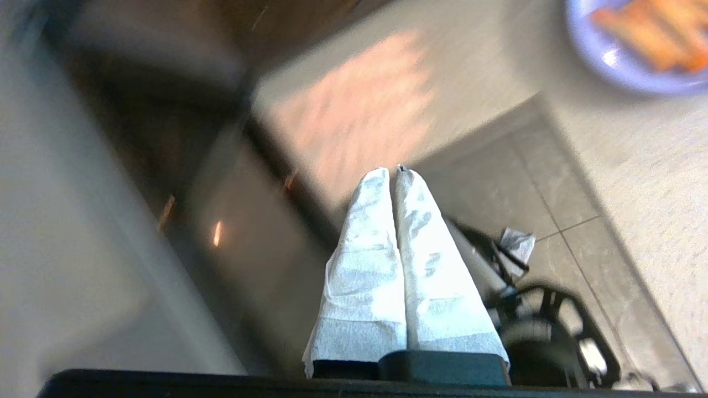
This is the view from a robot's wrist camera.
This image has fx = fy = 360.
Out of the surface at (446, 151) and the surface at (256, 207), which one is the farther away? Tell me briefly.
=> The surface at (256, 207) is farther.
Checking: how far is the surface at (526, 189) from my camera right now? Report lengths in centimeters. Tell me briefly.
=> About 40.2 cm.
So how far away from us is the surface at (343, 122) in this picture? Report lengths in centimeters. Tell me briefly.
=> I'd estimate 45.3 cm.
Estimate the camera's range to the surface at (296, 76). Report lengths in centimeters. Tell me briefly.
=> Somewhere near 45.2 cm.
